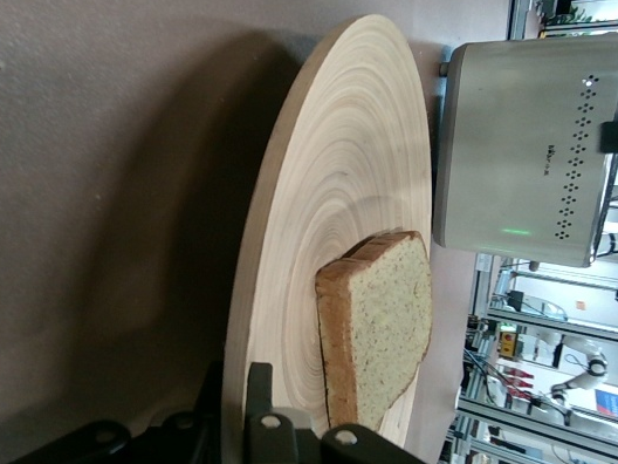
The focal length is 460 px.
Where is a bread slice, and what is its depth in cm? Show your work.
Position in the image: (373, 291)
Edge pixels: (369, 239), (385, 410)
Size in pixels = sqrt((385 - 369)**2 + (410 - 239)**2) = 172 px
Physical size ~ 10.6 cm
Depth = focal length * physical size / size in pixels = 460 * 10.6 / 172 = 28.3 cm
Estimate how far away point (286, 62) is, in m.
0.220
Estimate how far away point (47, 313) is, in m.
0.126
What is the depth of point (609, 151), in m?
0.439
